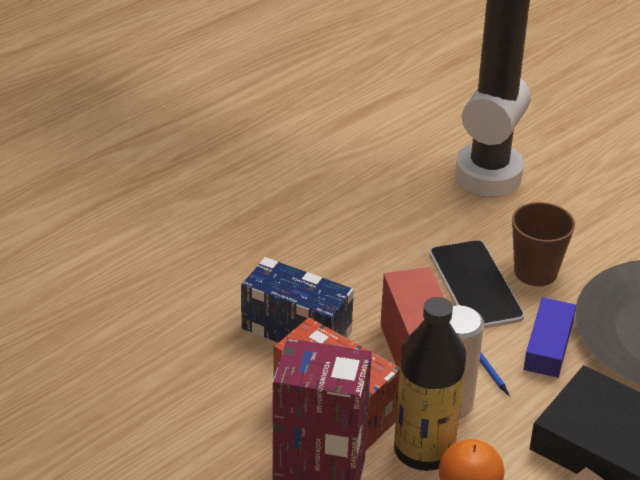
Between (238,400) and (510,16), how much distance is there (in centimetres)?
59.1

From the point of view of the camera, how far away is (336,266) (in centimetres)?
187.3

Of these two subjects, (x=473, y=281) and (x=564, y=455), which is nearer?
(x=564, y=455)

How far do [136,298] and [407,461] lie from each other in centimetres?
42.2

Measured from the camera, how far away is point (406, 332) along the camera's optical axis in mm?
1664

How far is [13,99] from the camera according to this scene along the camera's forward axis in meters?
2.150

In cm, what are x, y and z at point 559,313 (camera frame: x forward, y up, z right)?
(176.8, -8.9, 29.0)

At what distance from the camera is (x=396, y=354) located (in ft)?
5.663

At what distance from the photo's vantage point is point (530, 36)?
2.320m

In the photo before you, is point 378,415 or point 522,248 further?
point 522,248

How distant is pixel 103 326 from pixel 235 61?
617 mm

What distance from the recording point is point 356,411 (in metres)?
1.475

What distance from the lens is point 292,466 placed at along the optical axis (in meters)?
1.547

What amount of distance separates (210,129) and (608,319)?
65.0 centimetres

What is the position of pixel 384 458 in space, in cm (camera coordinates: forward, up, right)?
(162.1, -24.3, 7.2)

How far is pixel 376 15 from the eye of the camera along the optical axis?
92.87 inches

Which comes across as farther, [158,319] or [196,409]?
[158,319]

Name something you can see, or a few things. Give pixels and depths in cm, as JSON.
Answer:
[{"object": "cup", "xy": [540, 241], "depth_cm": 179.1}, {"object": "block", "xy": [549, 337], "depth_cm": 173.4}]
